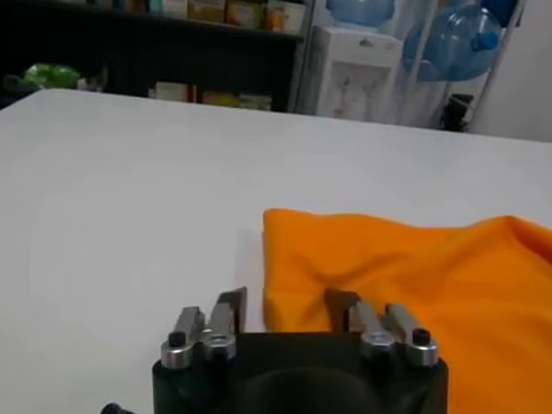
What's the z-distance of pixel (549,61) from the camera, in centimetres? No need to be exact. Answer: 188 centimetres
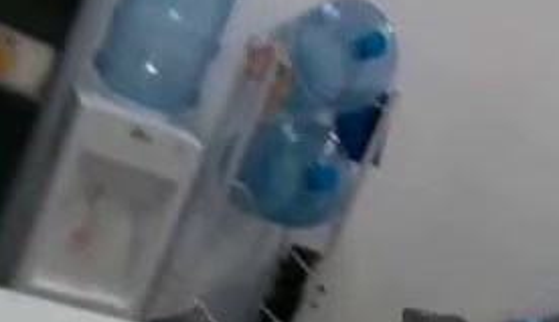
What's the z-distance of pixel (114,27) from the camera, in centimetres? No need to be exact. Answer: 153 centimetres
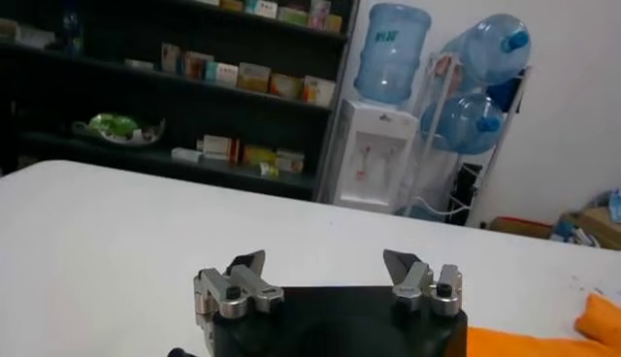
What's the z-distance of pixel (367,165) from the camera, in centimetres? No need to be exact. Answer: 146 centimetres
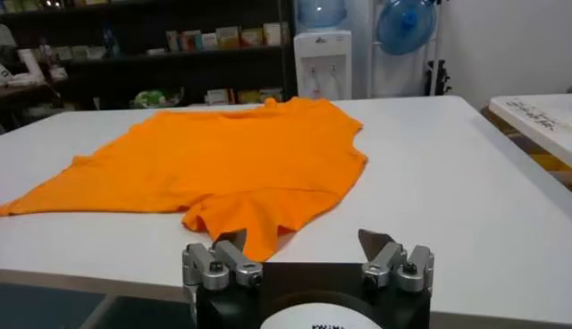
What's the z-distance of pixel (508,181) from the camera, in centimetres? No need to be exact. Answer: 38 centimetres
